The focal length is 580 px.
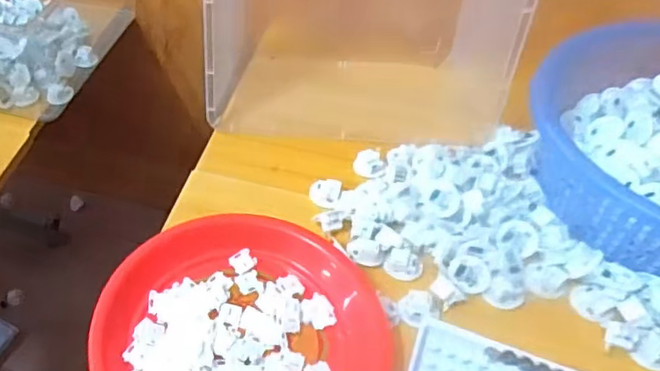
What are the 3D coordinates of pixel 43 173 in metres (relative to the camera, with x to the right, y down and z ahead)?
(-0.539, -0.023, 1.006)

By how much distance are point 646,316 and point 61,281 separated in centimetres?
94.3

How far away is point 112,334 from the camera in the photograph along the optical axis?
453 mm

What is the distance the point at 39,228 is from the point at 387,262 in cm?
76.3

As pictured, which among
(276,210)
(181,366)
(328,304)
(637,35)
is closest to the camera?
(181,366)

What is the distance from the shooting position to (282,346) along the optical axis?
47.8 centimetres

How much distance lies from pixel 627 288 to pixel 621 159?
12.3 cm

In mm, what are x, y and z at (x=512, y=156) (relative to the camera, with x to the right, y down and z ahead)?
(169, -29, 630)

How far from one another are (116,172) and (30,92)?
0.46m

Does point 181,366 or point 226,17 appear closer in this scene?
point 181,366

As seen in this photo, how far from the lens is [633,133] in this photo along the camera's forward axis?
0.62 metres

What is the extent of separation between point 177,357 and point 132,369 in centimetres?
3.7

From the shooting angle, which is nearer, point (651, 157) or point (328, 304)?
point (328, 304)

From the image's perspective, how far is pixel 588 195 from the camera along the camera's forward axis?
20.92 inches

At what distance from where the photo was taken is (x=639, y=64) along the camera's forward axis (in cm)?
65.9

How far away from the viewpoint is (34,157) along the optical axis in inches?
38.49

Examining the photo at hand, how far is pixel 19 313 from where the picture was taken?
99.5 centimetres

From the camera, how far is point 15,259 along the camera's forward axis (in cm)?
98.3

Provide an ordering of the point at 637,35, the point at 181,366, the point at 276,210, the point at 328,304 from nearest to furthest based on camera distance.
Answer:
the point at 181,366, the point at 328,304, the point at 276,210, the point at 637,35

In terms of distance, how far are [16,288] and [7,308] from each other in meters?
0.04

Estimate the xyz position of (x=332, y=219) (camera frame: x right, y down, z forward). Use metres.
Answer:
(-0.003, 0.031, 0.555)

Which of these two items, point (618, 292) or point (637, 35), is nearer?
point (618, 292)

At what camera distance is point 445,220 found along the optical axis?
0.57m
